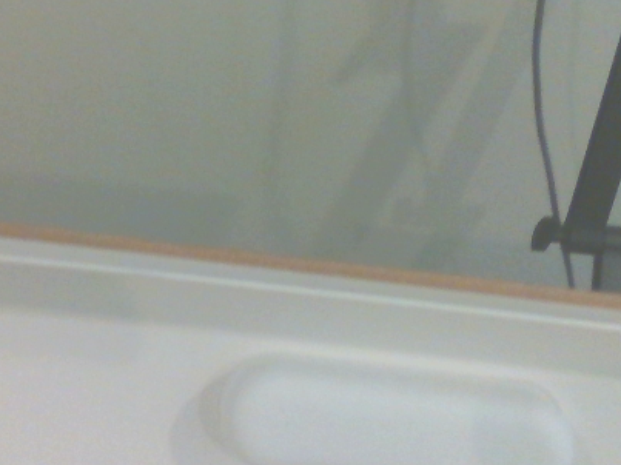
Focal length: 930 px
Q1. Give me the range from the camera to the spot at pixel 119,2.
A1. Seen from the camera, the spot at pixel 119,2 lies at a depth of 879 millimetres.

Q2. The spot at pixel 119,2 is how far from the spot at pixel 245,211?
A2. The Euclidean distance from the spot at pixel 245,211 to the spot at pixel 119,2 measures 268 millimetres.

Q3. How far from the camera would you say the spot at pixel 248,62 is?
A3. The camera's distance to the spot at pixel 248,62 comes out to 914 millimetres.

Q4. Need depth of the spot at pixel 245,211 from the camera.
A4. In this image, the depth of the spot at pixel 245,211 is roughly 1020 millimetres.

